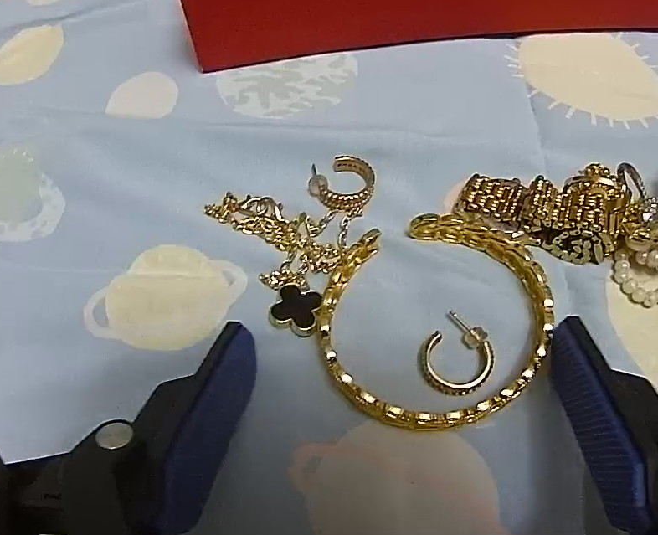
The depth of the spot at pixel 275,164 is 15.7 centimetres.
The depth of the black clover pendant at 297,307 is 13.1 centimetres.
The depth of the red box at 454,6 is 16.9 centimetres.
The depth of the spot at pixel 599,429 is 8.3 centimetres.
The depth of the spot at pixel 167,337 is 13.0 centimetres.
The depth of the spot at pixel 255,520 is 10.6 centimetres.
